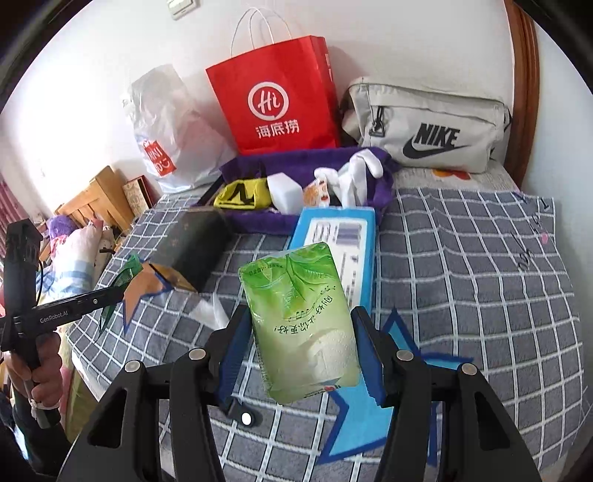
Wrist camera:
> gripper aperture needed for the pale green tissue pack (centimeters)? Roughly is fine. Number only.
5
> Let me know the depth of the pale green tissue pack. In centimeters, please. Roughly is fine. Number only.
11
